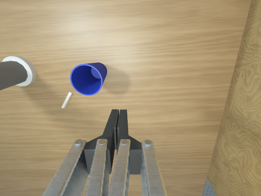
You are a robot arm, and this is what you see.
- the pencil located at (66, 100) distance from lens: 425 mm
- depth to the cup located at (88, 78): 366 mm
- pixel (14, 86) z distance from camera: 421 mm
